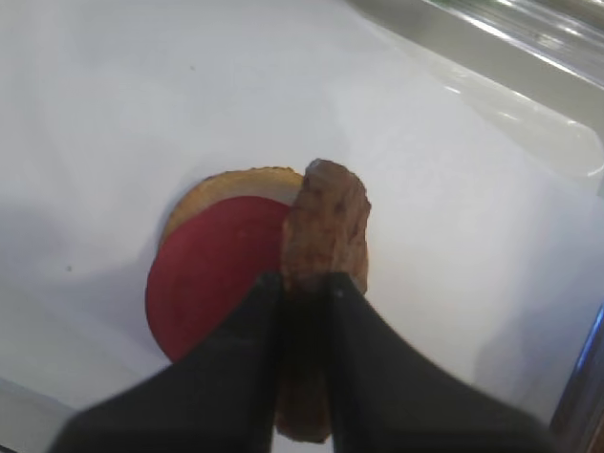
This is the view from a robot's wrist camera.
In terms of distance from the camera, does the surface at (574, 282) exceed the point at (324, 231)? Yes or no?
Yes
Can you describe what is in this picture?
A blurry dark gripper is in front of a long brown textured item, which overlaps a red disc on a tan round base, with a shiny, see-through or metallic object near the top right of the white surface.
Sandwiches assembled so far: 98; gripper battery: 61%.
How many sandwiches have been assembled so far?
98 sandwiches
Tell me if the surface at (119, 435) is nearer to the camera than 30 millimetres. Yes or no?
No
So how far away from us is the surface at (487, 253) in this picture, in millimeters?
229
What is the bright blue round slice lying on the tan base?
The round slice is red, not blue.
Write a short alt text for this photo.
A dark gripper reaches over a brown piece and a red round slice on a pale surface.
